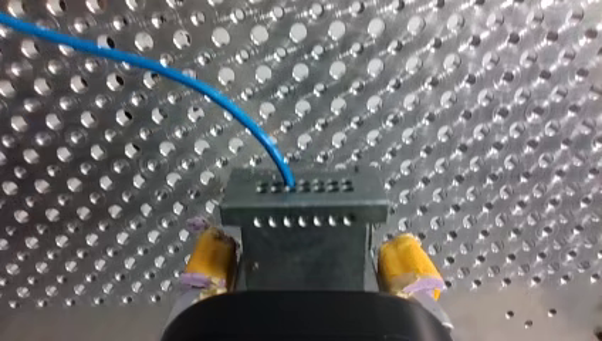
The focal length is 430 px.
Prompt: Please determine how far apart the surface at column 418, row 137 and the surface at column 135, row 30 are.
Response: 16.2 centimeters.

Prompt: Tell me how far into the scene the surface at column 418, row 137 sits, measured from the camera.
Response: 24.4 centimeters.

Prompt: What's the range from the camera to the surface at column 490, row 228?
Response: 27.1 centimeters.

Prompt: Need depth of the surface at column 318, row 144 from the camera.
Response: 24.6 centimeters.

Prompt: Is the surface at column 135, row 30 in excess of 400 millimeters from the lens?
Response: Nope.

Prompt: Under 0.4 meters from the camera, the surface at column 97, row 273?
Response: Yep.

